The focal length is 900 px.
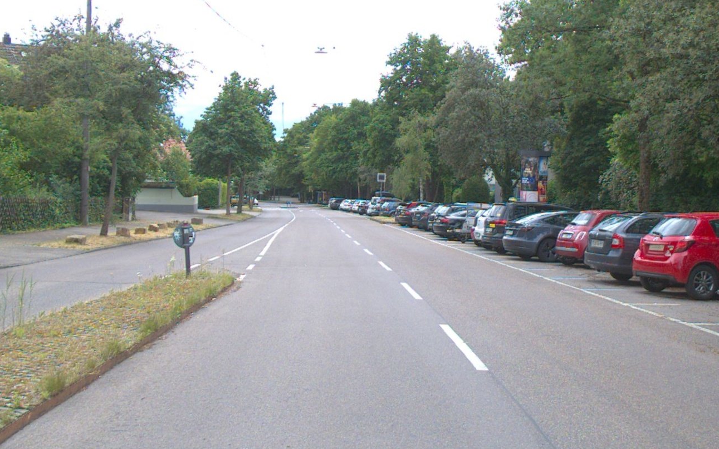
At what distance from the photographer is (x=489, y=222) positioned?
2865 cm

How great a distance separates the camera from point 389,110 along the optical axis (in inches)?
3007

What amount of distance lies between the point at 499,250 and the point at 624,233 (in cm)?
1113

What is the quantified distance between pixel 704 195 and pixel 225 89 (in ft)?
117

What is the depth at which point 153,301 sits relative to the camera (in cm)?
1226

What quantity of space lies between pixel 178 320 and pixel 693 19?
15928mm

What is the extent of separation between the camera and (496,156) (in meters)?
47.1

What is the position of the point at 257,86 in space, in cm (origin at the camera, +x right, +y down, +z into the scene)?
(-820, -1062, 7252)

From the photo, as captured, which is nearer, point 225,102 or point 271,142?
point 225,102

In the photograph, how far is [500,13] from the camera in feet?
94.6

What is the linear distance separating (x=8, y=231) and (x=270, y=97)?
44.1 meters

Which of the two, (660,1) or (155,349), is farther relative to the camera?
(660,1)

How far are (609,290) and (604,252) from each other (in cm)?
185

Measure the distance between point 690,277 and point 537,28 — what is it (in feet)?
45.6

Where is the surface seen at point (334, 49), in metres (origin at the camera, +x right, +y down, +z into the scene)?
(-1.04, -6.94, 37.11)

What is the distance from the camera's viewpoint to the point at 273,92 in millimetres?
72382

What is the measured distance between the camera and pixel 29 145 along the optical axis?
3560cm

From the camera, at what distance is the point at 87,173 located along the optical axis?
123ft

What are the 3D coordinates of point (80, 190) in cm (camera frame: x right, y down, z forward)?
(-1158, -139, 3776)

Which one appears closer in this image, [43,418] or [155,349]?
[43,418]

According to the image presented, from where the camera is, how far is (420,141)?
65151 mm

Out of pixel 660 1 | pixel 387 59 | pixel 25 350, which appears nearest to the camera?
pixel 25 350

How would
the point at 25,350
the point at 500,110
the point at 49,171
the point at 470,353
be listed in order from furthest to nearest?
the point at 500,110
the point at 49,171
the point at 470,353
the point at 25,350
